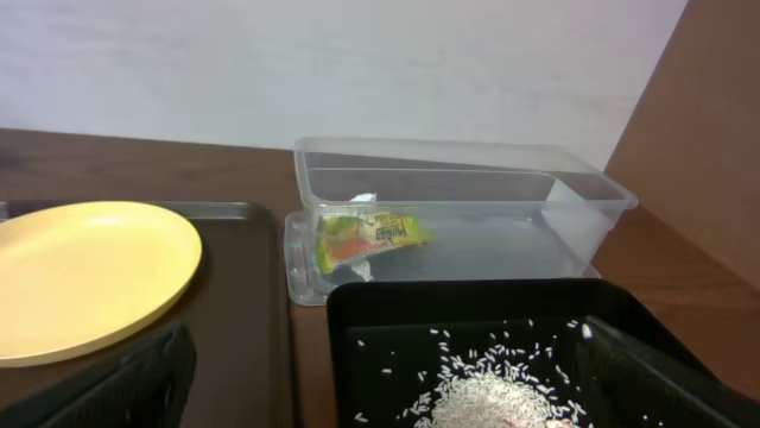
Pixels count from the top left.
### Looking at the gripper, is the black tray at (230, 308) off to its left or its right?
left

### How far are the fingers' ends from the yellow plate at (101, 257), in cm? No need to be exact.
34cm

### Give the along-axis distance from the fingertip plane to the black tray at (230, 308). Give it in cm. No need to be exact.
18cm

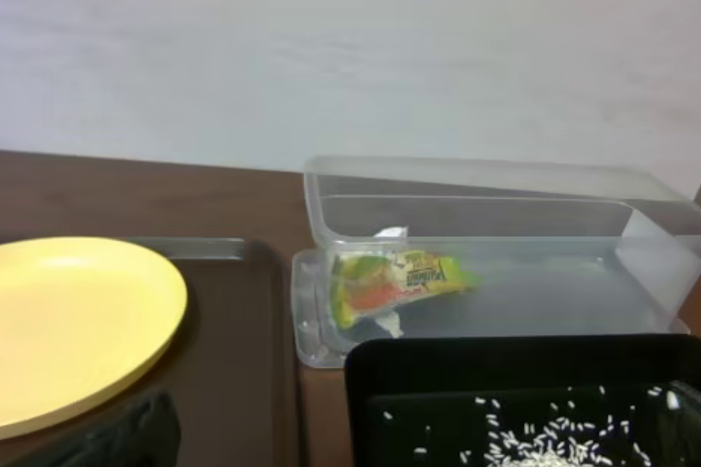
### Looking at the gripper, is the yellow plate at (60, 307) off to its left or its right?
left

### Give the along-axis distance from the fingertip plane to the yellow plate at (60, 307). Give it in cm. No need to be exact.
22cm

